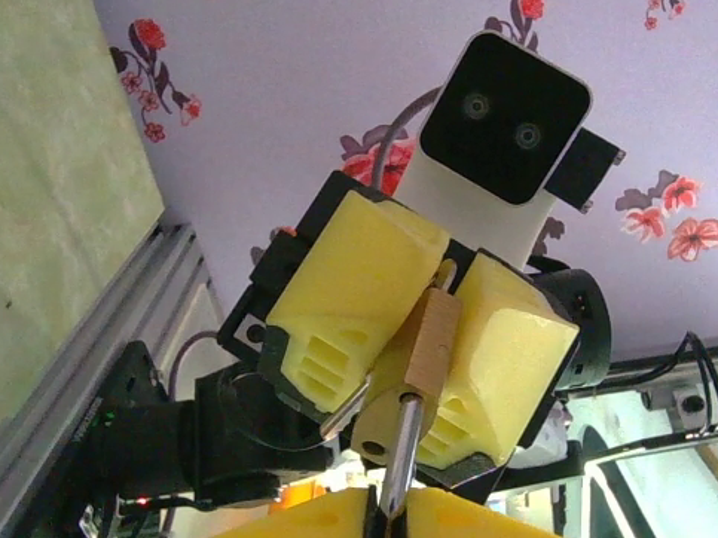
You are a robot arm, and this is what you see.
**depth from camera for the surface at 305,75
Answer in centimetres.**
approximately 60.7 centimetres

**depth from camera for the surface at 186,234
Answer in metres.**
approximately 0.652 metres

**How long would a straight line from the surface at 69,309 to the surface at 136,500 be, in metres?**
approximately 0.137 metres

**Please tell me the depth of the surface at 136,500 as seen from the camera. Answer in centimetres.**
approximately 39.1 centimetres

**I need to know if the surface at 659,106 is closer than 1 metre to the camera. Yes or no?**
yes

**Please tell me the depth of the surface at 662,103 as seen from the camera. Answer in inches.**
approximately 24.7 inches

